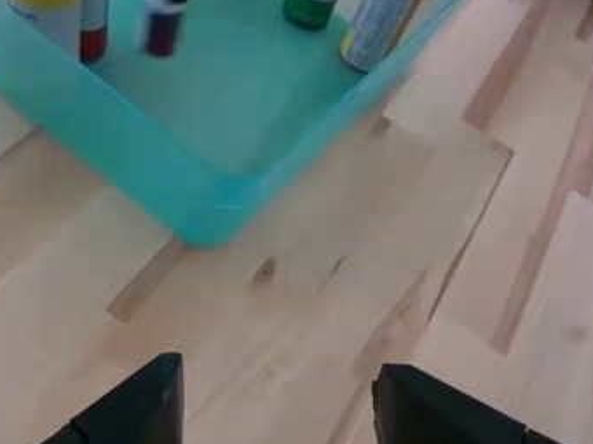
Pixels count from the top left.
(1) How far past the fingertips, in the pointing direction, is the green bottle located at (304,0)?
Solution: roughly 0.320 m
(2) As viewed from the wrist camera, by how much is the translucent green tray located at (199,126) above or below the gripper's line?
Solution: up 0.029 m
(3) what correction lines the end effector up with the green bottle located at (304,0)? horizontal and vertical
Solution: right 0.036 m, up 0.104 m
(4) tcp to the translucent green tray located at (199,126) along the approach axis, how far
Solution: roughly 0.239 m
(5) sideways move needed to align with the translucent green tray located at (199,126)?
Solution: left 0.030 m
